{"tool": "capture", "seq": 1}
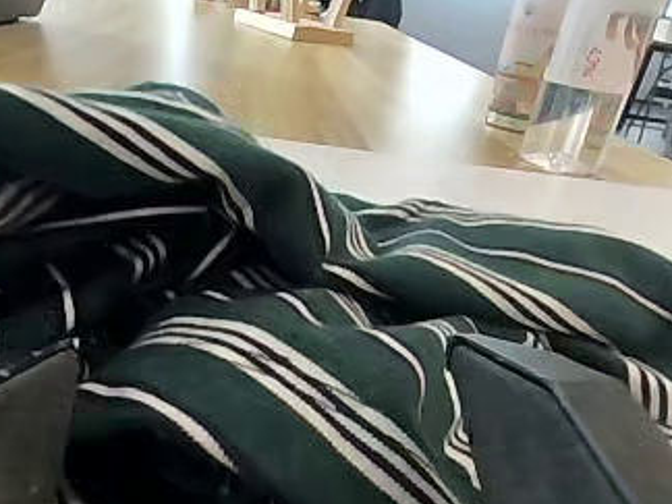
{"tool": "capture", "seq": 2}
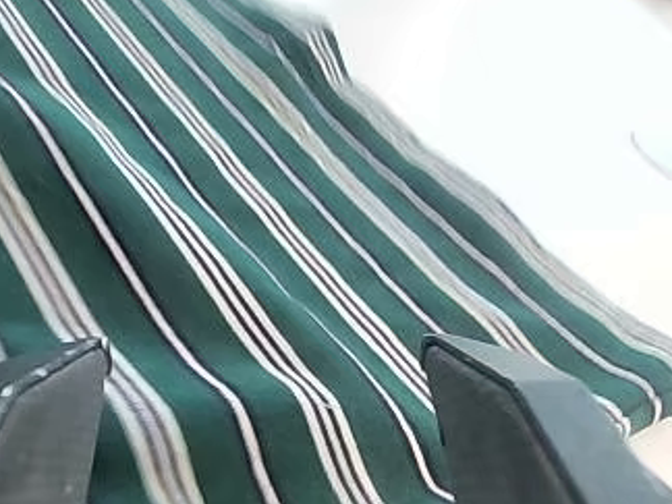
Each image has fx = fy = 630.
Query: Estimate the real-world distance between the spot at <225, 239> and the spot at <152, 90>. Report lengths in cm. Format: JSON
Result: {"estimate_cm": 8.6}
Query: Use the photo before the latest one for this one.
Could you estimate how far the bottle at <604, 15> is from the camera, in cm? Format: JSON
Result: {"estimate_cm": 49.6}
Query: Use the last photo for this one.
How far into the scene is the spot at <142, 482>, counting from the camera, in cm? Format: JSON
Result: {"estimate_cm": 11.6}
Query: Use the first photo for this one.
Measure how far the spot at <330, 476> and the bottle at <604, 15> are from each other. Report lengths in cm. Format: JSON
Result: {"estimate_cm": 47.9}
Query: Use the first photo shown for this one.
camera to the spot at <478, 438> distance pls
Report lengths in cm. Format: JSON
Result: {"estimate_cm": 9.1}
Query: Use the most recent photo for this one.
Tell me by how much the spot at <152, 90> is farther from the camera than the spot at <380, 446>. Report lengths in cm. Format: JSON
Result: {"estimate_cm": 9.5}
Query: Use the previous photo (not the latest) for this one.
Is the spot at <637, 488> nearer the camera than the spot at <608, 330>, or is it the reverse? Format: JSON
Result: {"estimate": "spot at <637, 488>"}
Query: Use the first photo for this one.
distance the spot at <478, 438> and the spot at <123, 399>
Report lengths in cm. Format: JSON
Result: {"estimate_cm": 5.8}
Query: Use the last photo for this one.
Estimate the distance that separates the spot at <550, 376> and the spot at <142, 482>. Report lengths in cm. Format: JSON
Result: {"estimate_cm": 8.0}
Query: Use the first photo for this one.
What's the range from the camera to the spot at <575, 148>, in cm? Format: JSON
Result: {"estimate_cm": 53.3}
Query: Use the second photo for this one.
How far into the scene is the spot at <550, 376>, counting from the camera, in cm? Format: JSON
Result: {"estimate_cm": 7.7}
